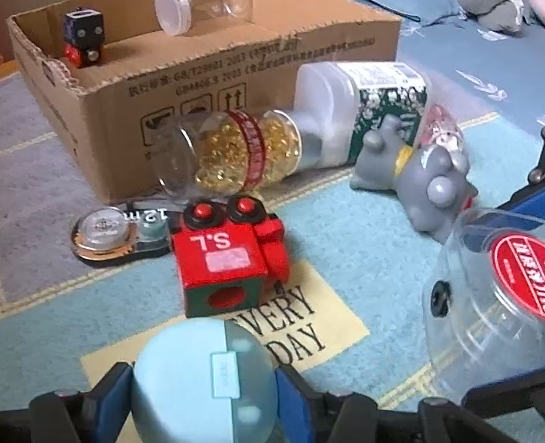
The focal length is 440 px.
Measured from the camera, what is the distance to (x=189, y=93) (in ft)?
0.741

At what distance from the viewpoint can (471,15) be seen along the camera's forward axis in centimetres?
108.7

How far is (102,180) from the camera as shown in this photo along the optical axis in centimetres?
22.2

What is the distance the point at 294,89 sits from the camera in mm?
277

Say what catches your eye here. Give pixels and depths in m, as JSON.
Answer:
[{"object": "open cardboard box", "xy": [210, 74], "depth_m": 0.227}, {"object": "small black toy block", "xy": [84, 39], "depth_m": 0.333}, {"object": "flat round gadget", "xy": [116, 236], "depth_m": 0.210}, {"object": "pale blue round case", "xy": [204, 392], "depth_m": 0.130}, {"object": "white-and-green bottle", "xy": [363, 109], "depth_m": 0.254}, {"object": "white lid", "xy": [173, 11], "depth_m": 0.397}]

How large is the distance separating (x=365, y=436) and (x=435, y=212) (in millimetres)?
173

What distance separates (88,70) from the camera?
35.2cm

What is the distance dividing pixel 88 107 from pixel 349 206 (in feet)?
0.507

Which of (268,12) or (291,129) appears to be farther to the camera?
(268,12)

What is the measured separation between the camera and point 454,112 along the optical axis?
37.1 centimetres

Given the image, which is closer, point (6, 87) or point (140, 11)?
point (6, 87)

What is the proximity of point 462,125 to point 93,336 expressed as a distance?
334 millimetres

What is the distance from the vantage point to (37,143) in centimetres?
28.6

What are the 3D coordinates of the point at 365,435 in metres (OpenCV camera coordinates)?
(0.021, 0.043, 0.082)

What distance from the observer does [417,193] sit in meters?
0.233

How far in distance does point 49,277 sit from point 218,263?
9.3 cm

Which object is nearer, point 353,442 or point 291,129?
point 353,442

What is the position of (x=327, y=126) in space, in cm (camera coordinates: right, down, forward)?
(3.3, -5.6, 25.4)
